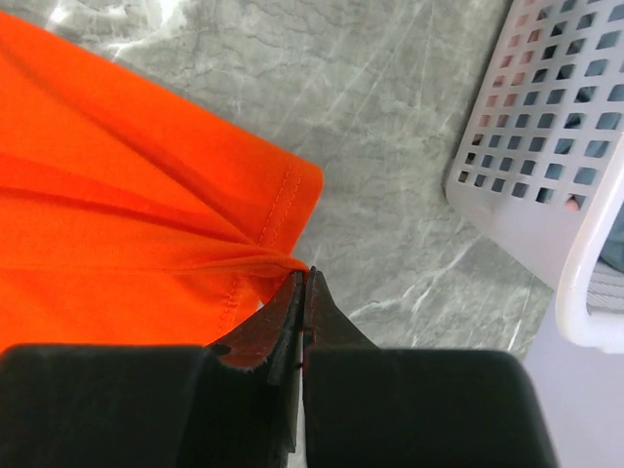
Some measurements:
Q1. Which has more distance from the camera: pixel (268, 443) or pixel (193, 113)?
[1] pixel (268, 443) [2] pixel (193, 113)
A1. 2

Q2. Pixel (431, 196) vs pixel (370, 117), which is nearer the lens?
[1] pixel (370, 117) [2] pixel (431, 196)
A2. 1

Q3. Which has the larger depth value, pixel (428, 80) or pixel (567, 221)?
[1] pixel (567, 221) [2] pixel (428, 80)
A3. 2

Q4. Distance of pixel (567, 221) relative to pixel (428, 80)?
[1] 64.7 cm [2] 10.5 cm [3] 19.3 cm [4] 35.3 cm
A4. 2

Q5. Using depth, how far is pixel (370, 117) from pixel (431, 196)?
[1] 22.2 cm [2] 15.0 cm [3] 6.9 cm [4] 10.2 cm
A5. 3

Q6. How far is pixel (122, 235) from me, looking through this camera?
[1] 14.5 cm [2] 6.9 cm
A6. 1

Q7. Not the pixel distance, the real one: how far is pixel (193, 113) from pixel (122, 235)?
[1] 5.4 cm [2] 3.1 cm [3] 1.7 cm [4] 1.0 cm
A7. 1

